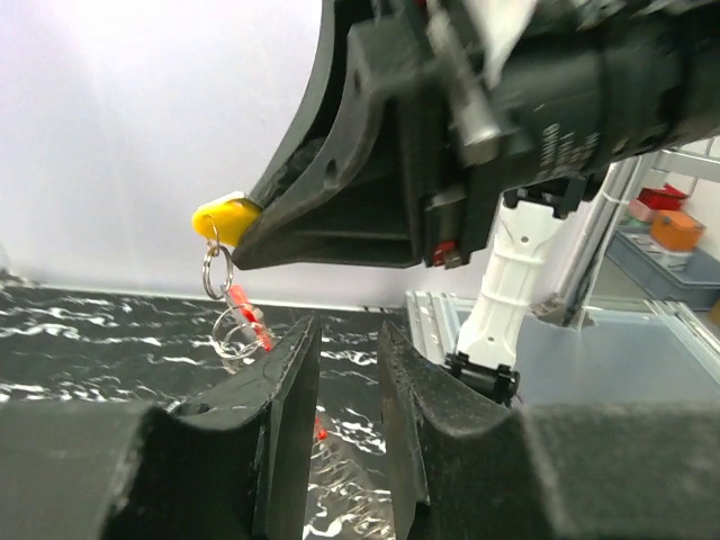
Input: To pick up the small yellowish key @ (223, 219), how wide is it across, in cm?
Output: 2 cm
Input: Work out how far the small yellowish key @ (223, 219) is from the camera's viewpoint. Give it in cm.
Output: 17 cm
